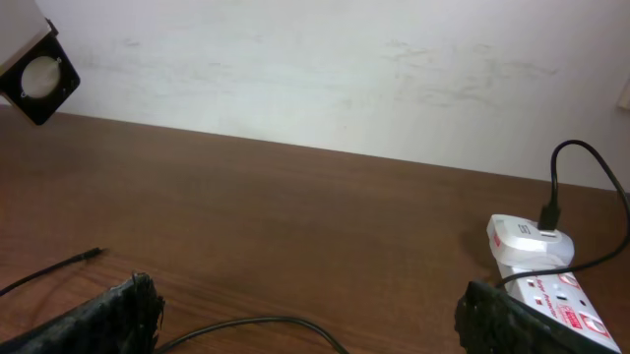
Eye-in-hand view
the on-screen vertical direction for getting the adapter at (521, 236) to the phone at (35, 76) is up
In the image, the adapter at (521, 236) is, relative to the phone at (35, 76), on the right.
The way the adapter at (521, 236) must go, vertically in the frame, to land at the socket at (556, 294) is down.
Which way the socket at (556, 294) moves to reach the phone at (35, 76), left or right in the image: left.
